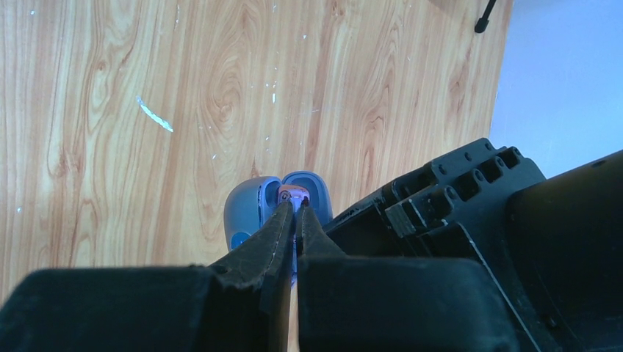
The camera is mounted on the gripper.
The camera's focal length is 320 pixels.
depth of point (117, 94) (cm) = 22
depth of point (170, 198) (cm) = 25
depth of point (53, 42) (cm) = 19
